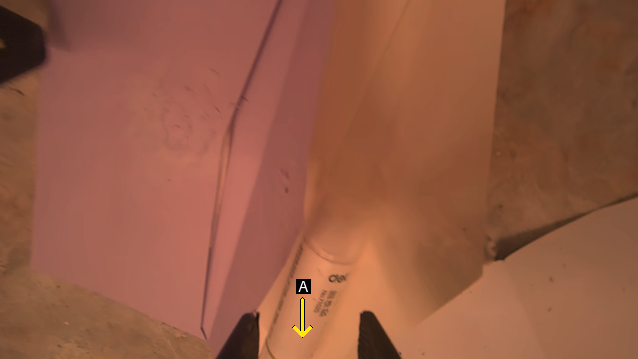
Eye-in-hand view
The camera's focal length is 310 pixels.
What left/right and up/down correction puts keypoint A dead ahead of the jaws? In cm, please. Right 0.2 centimeters; down 4.4 centimeters.
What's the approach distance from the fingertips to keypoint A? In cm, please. 3.0 centimeters.
